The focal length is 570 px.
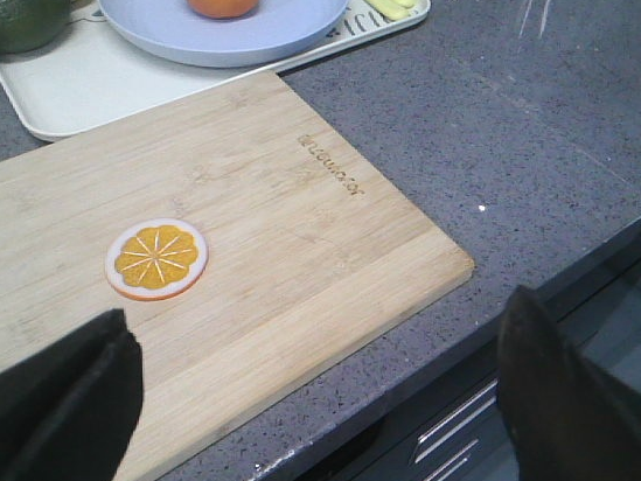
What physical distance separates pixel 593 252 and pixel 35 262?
1.131 feet

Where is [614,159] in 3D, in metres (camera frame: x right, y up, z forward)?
(0.215, 0.059, 0.415)

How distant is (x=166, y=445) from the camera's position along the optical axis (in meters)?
0.275

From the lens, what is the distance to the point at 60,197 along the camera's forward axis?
0.370m

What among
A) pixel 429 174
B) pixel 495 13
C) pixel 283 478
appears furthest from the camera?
pixel 495 13

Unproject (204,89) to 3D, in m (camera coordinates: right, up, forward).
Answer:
(-0.090, 0.118, 0.447)

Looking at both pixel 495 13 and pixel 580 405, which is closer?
pixel 580 405

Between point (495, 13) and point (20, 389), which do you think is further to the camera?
point (495, 13)

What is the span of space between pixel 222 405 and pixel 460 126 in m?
0.275

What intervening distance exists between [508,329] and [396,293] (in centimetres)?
22.9

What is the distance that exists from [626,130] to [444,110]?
139mm

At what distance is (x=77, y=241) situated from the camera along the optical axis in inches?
13.74

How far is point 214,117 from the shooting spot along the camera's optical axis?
0.427 m

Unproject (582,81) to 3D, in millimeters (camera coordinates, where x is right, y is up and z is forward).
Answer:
(220, 134, 477)

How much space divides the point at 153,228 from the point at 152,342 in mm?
77

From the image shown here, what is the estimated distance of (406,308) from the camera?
326 millimetres

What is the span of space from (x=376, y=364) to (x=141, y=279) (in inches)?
5.54

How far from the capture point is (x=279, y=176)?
0.390 m

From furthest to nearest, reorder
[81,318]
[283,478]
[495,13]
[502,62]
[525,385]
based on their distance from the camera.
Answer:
[495,13], [502,62], [81,318], [283,478], [525,385]

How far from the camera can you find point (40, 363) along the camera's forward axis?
0.267 feet

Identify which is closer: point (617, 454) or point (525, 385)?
point (617, 454)

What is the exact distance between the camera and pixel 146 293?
12.69 inches

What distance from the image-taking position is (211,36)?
51.3cm
